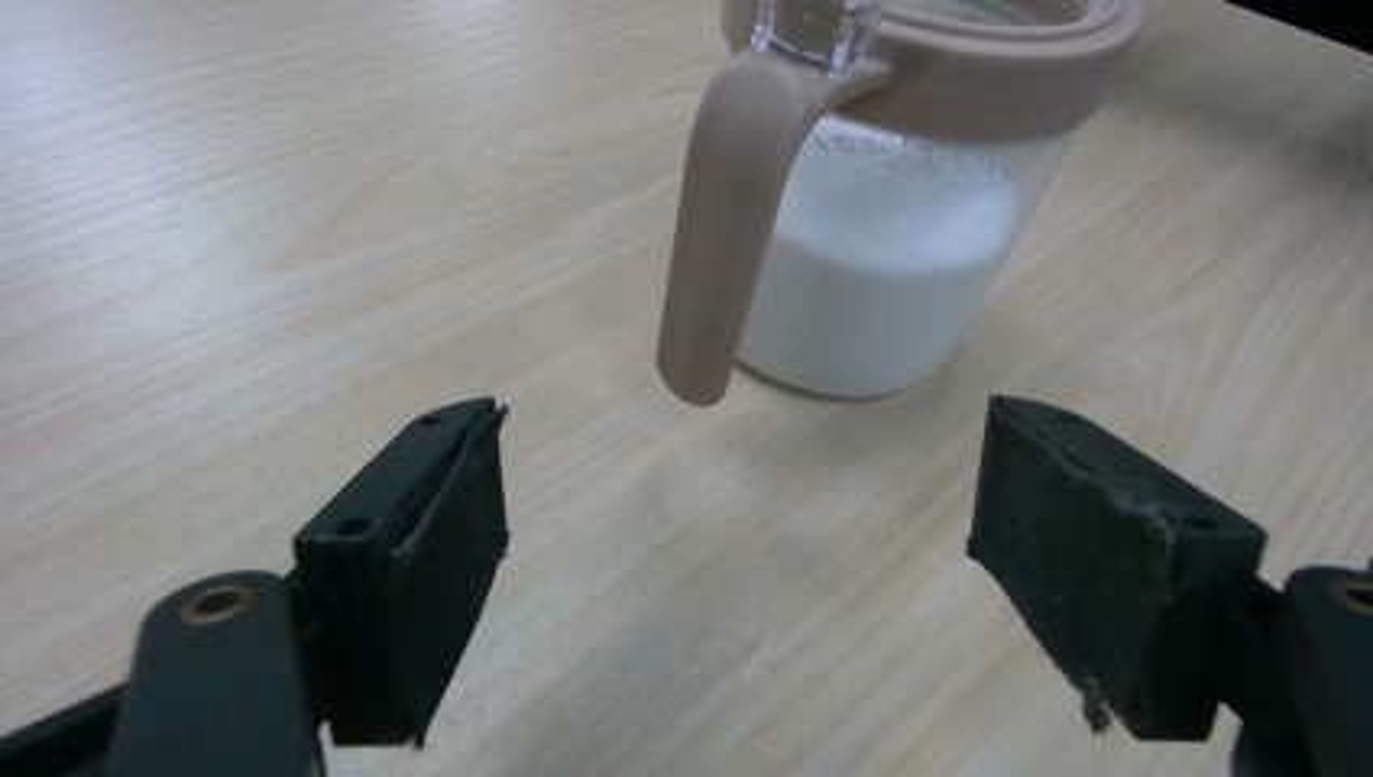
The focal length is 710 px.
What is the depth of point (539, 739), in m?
0.12
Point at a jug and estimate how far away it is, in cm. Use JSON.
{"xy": [888, 118], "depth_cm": 12.3}
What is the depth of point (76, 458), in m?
0.15
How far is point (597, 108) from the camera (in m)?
0.27
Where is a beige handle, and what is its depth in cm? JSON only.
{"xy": [769, 95], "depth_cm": 10.7}
